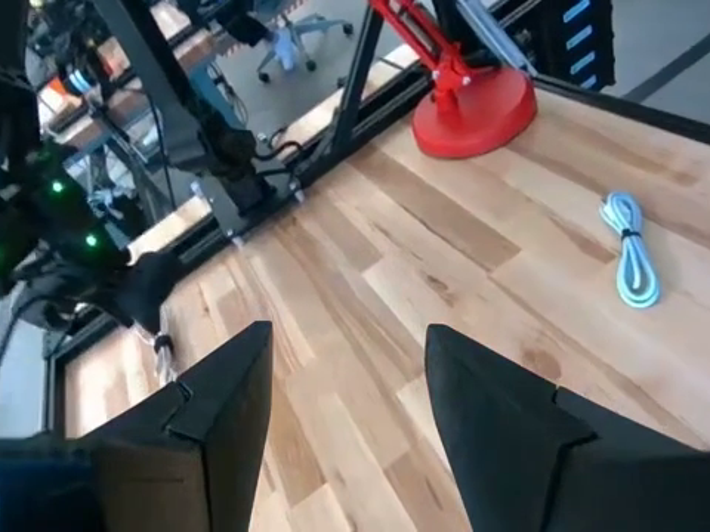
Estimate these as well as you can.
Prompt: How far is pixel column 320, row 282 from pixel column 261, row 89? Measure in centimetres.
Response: about 294.5 centimetres

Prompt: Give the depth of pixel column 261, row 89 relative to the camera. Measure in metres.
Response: about 3.172 metres

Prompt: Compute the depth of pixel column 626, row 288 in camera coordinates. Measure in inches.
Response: about 15.6 inches

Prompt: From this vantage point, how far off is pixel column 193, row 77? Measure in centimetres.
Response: about 149.8 centimetres

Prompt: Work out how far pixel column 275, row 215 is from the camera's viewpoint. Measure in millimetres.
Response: about 675 millimetres

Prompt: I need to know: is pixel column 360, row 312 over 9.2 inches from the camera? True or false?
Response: true

